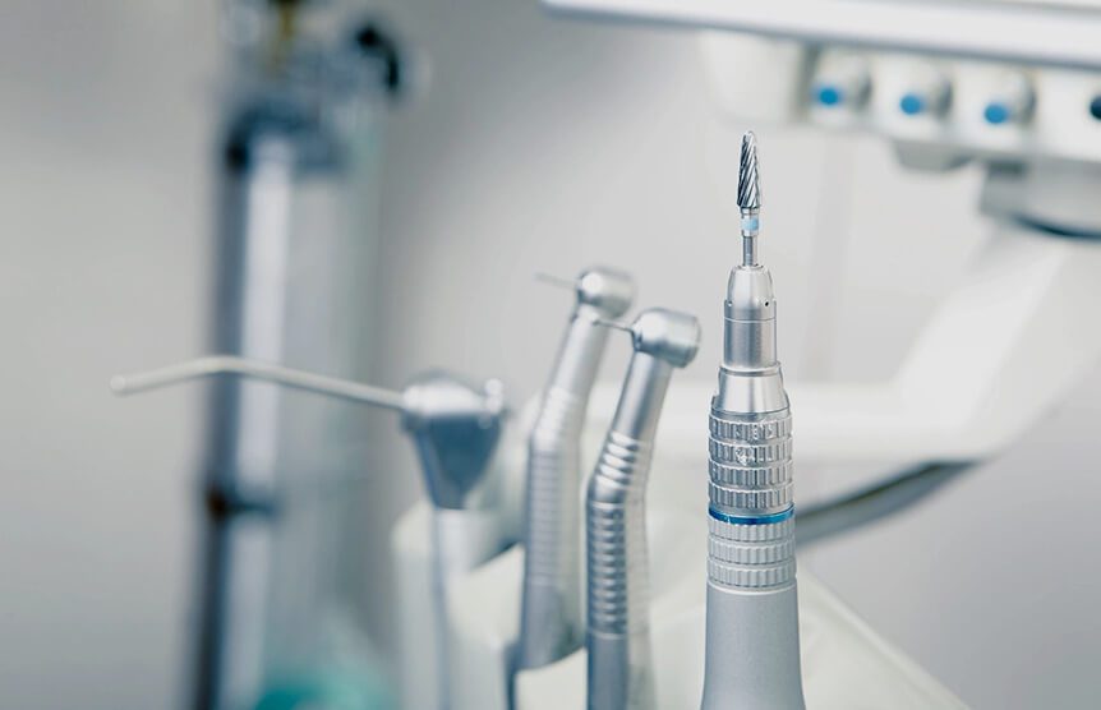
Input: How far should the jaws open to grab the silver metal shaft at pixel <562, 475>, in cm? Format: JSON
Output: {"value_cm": 1.1}
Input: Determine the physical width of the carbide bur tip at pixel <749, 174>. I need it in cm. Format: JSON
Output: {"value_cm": 0.4}
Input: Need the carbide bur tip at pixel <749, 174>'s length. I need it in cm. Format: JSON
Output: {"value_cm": 1.5}
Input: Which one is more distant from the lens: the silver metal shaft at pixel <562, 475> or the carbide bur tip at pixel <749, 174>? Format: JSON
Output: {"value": "silver metal shaft"}
